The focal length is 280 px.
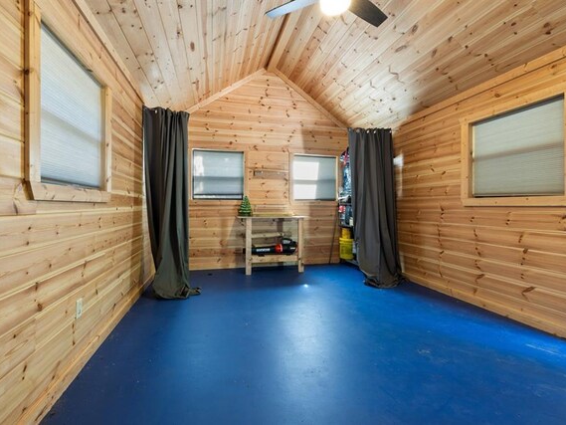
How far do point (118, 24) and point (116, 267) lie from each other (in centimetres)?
199

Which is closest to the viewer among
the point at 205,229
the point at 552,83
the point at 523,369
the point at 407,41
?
the point at 523,369

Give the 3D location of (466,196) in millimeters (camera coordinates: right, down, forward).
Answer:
(2034, -175, 3166)

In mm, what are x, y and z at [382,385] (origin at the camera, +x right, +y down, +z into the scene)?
(595, 1037, 1704)

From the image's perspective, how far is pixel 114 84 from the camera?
2.47 meters

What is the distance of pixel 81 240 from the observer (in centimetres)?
187

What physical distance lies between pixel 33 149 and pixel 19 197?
0.23m

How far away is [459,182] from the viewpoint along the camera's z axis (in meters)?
3.27

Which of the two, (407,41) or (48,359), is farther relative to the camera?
(407,41)

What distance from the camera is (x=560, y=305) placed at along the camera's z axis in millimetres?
2322

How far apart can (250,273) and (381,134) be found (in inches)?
110

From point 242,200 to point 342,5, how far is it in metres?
3.21

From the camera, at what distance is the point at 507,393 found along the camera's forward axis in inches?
64.1

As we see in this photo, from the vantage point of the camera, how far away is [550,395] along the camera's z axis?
5.26ft

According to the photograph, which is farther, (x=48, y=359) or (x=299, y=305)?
(x=299, y=305)

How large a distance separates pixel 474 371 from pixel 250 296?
2219 millimetres

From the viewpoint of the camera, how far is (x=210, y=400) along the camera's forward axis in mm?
1566

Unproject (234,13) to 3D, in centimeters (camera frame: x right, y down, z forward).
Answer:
(-48, -197, 282)

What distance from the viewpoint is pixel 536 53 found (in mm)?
2407

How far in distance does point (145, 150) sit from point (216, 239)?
6.09ft

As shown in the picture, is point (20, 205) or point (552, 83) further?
point (552, 83)

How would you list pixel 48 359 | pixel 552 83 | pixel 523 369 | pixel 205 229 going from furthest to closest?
1. pixel 205 229
2. pixel 552 83
3. pixel 523 369
4. pixel 48 359

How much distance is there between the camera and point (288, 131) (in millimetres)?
4954
